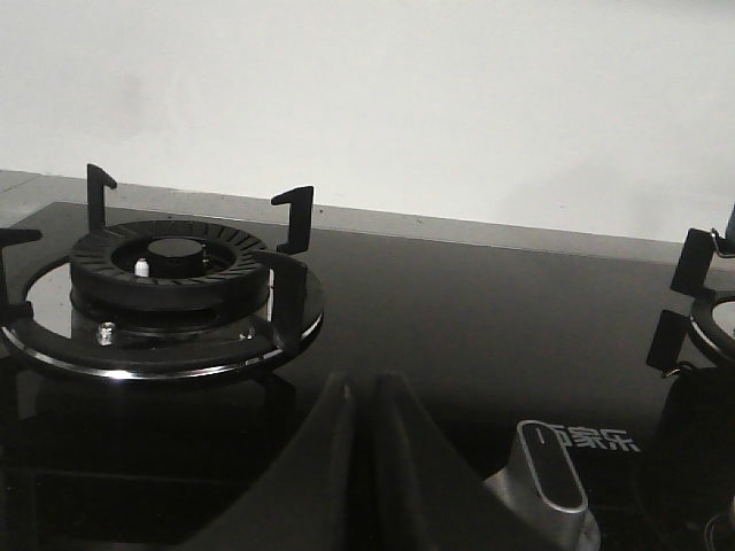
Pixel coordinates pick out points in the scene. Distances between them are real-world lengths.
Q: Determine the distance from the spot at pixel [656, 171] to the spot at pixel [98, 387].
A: Roughly 22.5 in
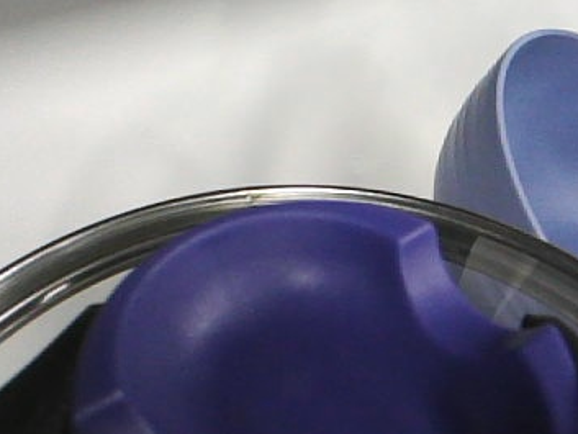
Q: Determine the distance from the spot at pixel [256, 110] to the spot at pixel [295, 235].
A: Roughly 13.6 in
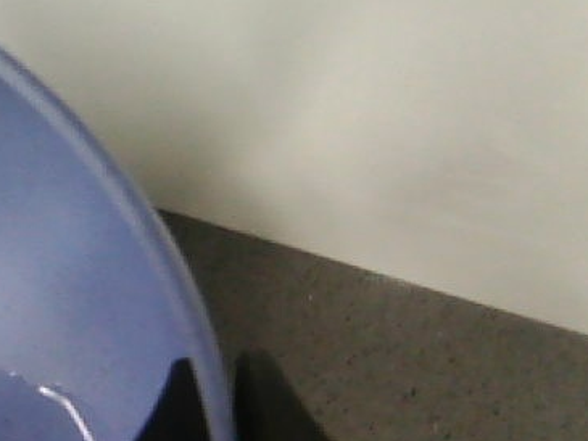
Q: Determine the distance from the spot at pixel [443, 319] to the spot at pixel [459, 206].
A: Roughly 2.3 in
